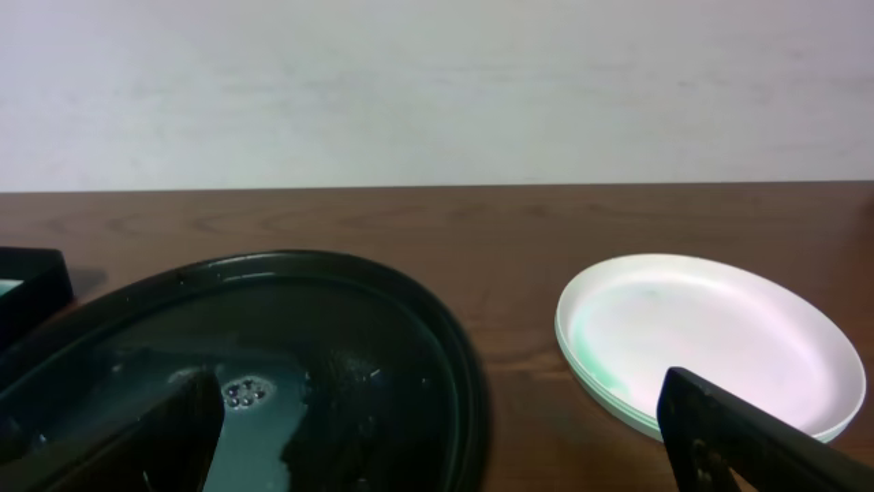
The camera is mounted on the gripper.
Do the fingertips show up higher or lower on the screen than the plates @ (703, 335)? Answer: Lower.
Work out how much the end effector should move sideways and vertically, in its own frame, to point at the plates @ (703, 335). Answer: Right: 20.2 cm; down: 12.8 cm.
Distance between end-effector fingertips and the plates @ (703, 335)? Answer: 31.3 cm.
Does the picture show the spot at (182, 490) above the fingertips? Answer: No.
